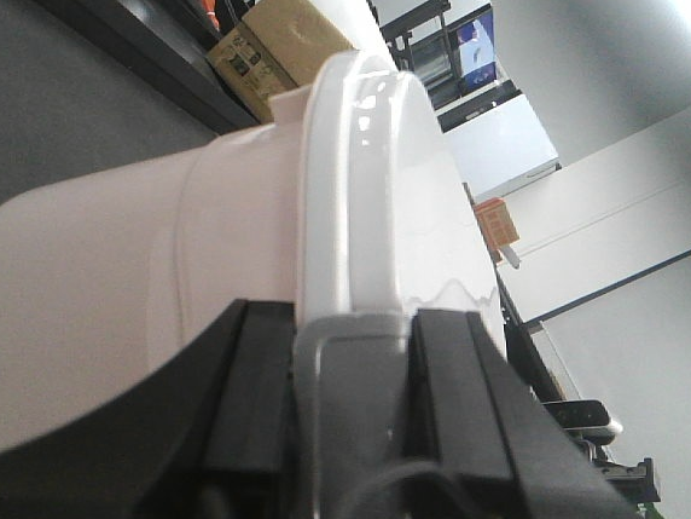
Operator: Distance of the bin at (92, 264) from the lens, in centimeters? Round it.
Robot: About 17 cm.
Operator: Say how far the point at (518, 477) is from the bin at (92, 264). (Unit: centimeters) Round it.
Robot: About 14 cm.
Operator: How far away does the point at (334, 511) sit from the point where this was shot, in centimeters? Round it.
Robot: About 9 cm.
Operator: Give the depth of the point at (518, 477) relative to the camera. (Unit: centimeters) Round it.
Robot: About 7 cm.
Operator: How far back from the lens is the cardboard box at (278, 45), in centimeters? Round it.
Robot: About 131 cm.
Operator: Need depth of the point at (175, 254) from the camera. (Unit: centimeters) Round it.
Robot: About 16 cm.
